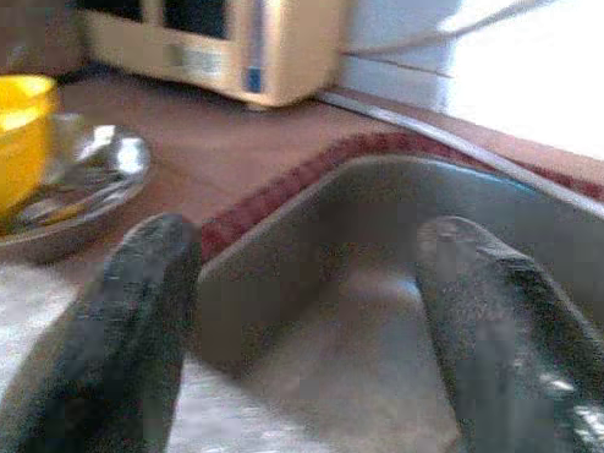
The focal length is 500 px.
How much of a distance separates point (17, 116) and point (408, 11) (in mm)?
355

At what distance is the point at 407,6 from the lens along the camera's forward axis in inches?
18.20

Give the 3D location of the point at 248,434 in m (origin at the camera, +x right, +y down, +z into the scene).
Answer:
(-0.015, 0.056, 0.133)

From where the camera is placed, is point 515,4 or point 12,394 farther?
point 515,4

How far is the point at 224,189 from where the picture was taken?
0.317m

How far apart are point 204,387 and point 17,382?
9.3 cm

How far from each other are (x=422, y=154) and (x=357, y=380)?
0.630ft

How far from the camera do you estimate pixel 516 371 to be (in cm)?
6.3

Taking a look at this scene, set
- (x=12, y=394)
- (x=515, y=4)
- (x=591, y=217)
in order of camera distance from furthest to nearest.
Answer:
(x=515, y=4) → (x=591, y=217) → (x=12, y=394)

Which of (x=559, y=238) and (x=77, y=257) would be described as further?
(x=559, y=238)

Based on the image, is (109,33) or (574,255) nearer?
(574,255)

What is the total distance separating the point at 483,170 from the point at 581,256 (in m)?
0.097

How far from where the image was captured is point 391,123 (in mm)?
445

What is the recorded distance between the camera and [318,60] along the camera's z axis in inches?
16.74

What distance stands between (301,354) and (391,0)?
33.8 cm

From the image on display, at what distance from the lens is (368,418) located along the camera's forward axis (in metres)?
0.368

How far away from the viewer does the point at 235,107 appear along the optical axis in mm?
443

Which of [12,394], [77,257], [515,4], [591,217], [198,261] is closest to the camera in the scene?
[12,394]

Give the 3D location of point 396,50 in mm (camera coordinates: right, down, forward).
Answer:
(93, -173, 483)

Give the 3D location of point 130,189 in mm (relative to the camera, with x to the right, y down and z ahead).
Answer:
(-90, -20, 252)

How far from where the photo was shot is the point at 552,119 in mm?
441

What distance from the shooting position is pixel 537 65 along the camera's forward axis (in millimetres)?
430

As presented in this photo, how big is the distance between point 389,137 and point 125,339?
389mm
